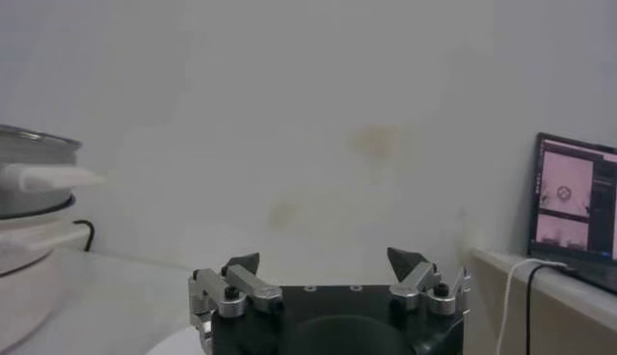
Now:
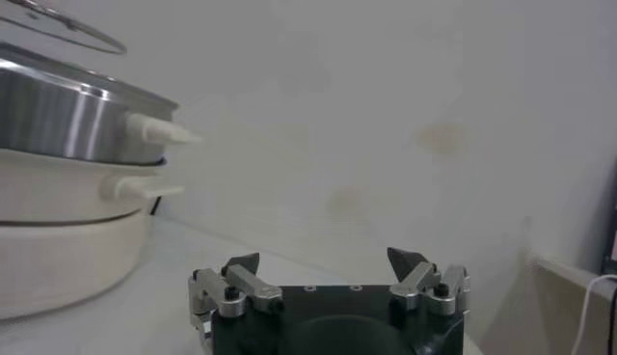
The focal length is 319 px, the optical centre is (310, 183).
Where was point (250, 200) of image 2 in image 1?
[188, 223]
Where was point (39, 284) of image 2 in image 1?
out of view
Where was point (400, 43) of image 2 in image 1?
[321, 54]
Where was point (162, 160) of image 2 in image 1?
[70, 200]
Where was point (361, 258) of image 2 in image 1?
[305, 268]
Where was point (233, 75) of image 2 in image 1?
[157, 99]
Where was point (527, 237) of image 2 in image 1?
[462, 229]
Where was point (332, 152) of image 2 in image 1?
[265, 167]
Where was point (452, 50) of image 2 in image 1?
[372, 56]
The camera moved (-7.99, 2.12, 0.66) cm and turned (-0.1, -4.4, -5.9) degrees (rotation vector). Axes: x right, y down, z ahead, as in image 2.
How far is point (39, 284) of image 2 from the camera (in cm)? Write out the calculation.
Same point in image 1: out of view, so can't triangulate
Depth by eye ~ 27.0 cm
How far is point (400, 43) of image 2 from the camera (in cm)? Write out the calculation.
Same point in image 1: (321, 54)
Lens distortion: small
Without the rotation = (321, 54) rotated by (0.1, 4.4, 5.9) degrees = (359, 56)
Parallax in x = 359 - 400 = -41 px
Pixels from centre = 359 - 310 = 49 px
Depth = (focal length * move right - pixels from centre * move ahead) / parallax = (319 * (-7.99) - 49 * 0.66) / (-41) = (-2548.81 - 32.34) / (-41) = -2581.15 / (-41) = 63.0 cm
